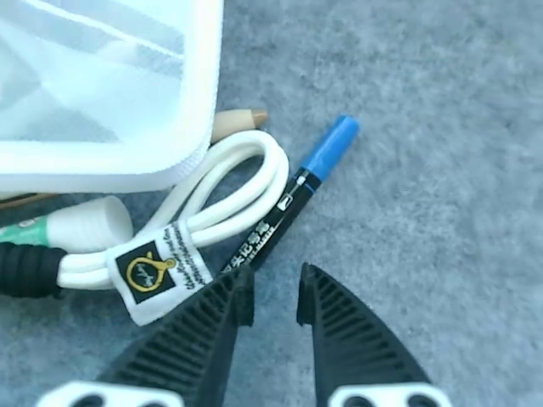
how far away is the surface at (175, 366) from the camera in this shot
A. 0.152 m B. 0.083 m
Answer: B
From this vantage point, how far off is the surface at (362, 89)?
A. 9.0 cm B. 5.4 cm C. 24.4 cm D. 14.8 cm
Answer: D
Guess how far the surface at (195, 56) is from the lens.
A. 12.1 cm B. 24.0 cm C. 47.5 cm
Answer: A
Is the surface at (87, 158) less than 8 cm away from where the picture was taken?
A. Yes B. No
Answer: B
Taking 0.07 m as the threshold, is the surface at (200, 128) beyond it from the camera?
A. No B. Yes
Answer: B
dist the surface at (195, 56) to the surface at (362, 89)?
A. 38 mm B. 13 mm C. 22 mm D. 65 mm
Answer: D
